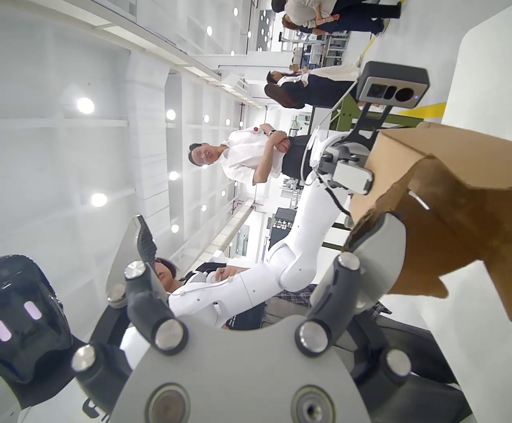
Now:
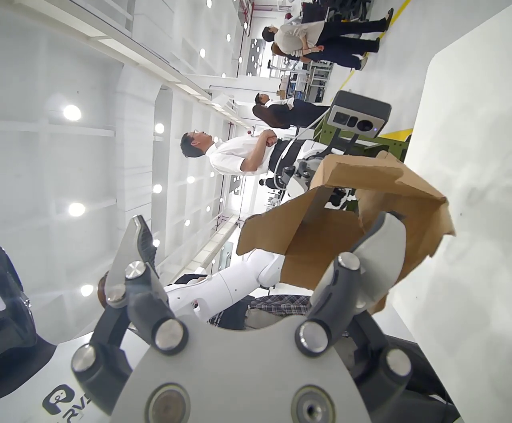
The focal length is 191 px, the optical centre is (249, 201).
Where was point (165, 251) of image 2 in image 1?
[184, 236]
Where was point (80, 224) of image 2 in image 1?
[103, 214]
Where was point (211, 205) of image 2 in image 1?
[226, 190]
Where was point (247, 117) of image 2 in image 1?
[259, 96]
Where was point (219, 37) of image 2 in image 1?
[226, 12]
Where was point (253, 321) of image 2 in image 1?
[273, 309]
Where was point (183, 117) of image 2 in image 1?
[193, 101]
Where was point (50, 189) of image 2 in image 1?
[72, 182]
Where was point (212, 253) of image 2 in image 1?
[229, 236]
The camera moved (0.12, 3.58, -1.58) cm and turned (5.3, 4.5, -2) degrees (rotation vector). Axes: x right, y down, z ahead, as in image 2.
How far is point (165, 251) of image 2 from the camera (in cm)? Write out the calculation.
In image 1: (184, 236)
Lens distortion: small
Corrected for the turn = (184, 236) rotated by (-5.3, -4.5, 2) degrees = (164, 253)
Disparity in y = 253 - 251 = 2 px, too small to triangulate
Depth by eye: about 550.7 cm
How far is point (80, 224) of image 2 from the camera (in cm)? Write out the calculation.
In image 1: (103, 214)
Lens distortion: too large to triangulate
Depth by eye: about 373.7 cm
